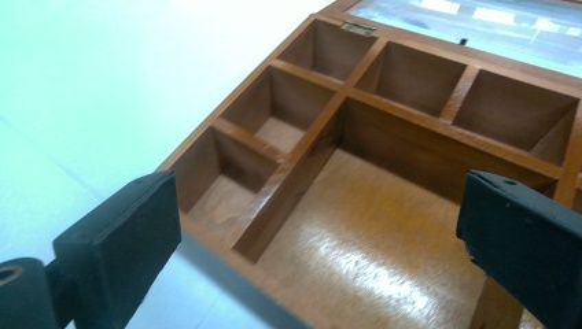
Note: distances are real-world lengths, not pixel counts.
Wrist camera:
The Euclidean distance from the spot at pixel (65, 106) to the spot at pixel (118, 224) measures 300 mm.
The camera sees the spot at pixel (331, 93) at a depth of 200 mm.
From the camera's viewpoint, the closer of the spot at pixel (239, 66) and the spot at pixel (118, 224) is the spot at pixel (118, 224).
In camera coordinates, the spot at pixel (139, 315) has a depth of 183 mm.
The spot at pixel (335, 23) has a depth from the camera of 235 mm.
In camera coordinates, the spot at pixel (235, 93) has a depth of 203 mm.
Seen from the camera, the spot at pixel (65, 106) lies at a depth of 289 mm.
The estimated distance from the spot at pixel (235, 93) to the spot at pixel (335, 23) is 102 mm.
